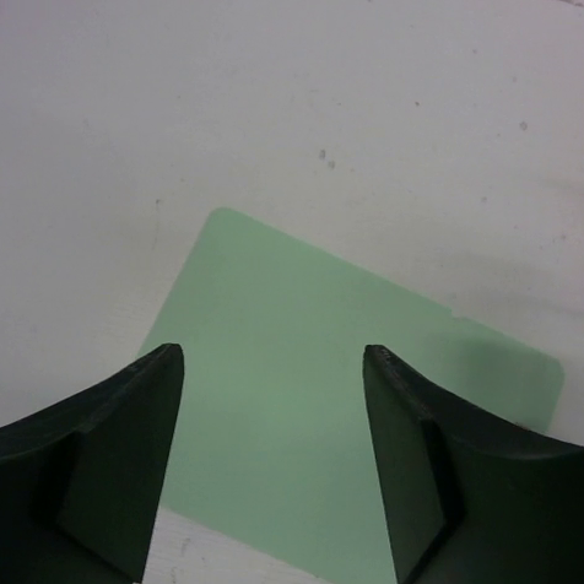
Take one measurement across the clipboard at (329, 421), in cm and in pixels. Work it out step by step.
Real span ≈ 21.8 cm
Endpoints: (269, 552), (393, 283)
Span in the image = √((393 − 269)² + (552 − 283)²) = 296 px
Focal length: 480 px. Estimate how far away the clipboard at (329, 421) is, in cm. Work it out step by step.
Depth = focal length × real span / span in the image = 480 × 21.8 / 296 = 35.4 cm
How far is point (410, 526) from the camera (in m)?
0.097
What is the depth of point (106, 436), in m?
0.090
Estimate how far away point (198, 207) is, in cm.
37.7
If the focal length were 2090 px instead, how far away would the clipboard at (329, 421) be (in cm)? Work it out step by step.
Depth = focal length × real span / span in the image = 2090 × 21.8 / 296 = 153.9 cm
